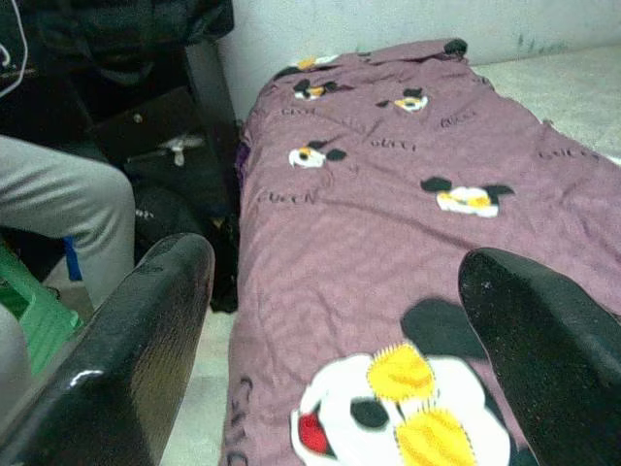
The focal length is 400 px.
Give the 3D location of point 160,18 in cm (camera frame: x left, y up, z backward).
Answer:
(32.8, 45.9, -83.5)

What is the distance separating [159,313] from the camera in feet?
0.217

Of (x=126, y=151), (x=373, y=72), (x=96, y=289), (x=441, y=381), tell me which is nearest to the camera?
(x=441, y=381)

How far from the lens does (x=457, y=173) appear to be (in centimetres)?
70.1

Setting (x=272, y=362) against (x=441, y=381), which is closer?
(x=441, y=381)

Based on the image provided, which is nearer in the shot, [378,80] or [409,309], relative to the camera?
[409,309]

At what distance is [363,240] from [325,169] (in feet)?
0.813

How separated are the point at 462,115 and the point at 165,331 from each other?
94.9 centimetres

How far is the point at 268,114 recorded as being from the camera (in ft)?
3.447

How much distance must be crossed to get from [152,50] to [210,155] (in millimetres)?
283

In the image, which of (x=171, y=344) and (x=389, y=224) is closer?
(x=171, y=344)

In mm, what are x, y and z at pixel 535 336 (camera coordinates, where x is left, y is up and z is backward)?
(-40, -19, -72)

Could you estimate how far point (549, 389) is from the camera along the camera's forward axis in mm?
68

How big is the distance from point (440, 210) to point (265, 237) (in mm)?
279

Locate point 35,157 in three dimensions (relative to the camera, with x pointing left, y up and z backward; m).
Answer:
(0.515, 0.140, -0.722)

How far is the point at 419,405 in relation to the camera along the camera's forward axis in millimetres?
370

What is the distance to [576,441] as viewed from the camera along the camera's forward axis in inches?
2.44

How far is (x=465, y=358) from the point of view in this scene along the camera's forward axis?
401 millimetres

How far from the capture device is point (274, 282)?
0.542m

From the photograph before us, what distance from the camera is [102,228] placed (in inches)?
32.05

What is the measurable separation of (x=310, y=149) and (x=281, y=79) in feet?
1.505

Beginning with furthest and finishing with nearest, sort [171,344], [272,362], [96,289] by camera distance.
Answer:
[96,289], [272,362], [171,344]

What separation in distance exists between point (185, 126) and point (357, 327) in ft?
2.494
